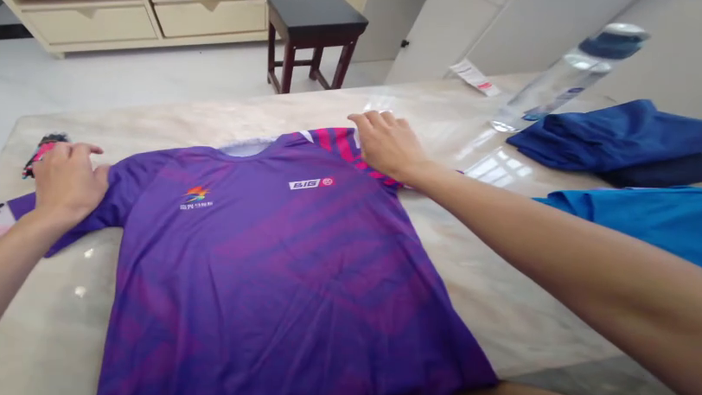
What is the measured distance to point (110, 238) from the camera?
31.6cm

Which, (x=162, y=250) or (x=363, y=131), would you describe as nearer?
(x=162, y=250)

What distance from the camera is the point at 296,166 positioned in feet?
1.58

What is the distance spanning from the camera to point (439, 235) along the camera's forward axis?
0.49m

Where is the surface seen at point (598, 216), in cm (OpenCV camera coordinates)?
(31.5, 3.3, 48.8)

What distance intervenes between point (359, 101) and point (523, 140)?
34.4 cm

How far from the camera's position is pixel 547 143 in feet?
2.12

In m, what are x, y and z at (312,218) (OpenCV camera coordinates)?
(-0.062, 0.045, 0.433)

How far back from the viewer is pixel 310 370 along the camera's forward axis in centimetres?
31.8

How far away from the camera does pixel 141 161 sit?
390 millimetres

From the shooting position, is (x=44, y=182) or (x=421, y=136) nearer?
(x=44, y=182)

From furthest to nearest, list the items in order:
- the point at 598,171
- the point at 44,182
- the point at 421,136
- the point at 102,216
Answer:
the point at 421,136
the point at 598,171
the point at 102,216
the point at 44,182

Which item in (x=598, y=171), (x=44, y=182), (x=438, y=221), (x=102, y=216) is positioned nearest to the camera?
(x=44, y=182)

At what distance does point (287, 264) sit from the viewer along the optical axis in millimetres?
379

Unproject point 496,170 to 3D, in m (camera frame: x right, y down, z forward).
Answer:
(0.278, -0.075, 0.667)

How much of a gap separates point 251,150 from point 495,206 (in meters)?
0.37

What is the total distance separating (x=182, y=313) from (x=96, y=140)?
466mm

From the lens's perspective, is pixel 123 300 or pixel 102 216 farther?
pixel 102 216

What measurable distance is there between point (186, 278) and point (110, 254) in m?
0.12

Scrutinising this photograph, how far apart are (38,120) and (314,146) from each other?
2.043 ft

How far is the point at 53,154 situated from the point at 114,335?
327mm

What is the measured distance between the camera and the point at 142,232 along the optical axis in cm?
33.3

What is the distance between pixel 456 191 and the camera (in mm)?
359
